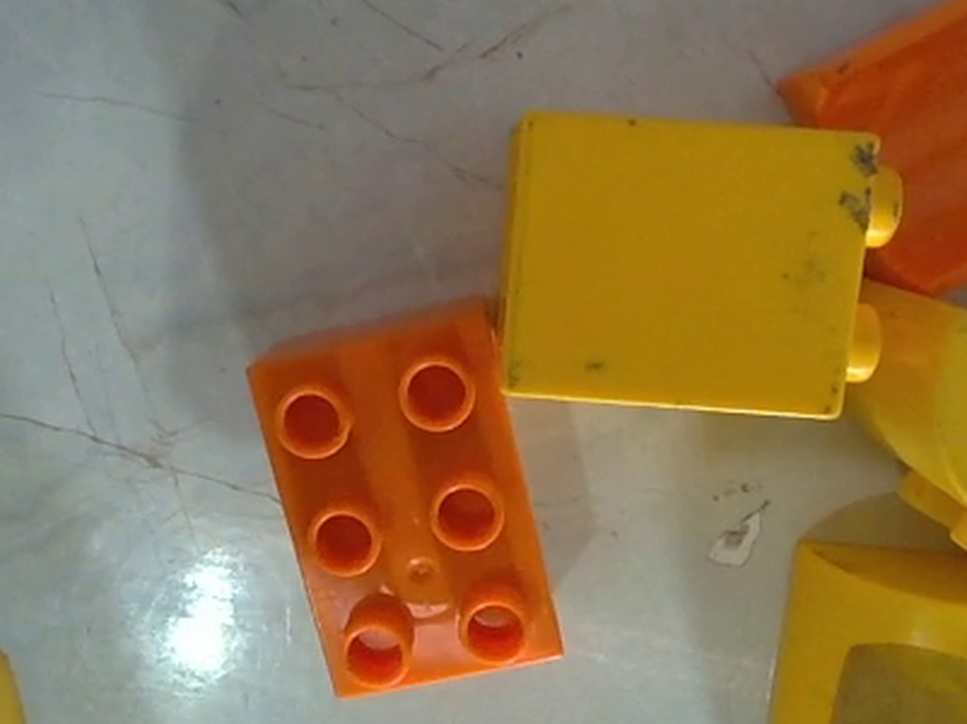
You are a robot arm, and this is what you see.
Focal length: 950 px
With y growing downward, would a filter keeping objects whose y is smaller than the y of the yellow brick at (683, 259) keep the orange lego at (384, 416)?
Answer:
No.
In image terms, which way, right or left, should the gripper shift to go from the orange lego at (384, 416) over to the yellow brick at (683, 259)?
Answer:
Right.
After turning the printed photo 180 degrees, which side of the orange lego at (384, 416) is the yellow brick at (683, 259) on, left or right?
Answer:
Left.
